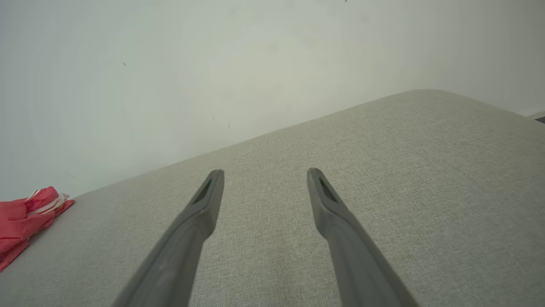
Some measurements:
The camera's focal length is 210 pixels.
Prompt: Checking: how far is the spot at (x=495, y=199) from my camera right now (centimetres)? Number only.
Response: 18.8

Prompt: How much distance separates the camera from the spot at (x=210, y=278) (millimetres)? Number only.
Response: 213

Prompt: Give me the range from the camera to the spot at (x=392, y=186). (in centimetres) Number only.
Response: 23.5

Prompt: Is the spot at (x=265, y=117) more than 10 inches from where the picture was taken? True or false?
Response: True.

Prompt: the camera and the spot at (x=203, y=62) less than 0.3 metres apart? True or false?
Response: False.

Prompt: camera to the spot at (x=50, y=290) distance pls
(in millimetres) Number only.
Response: 266

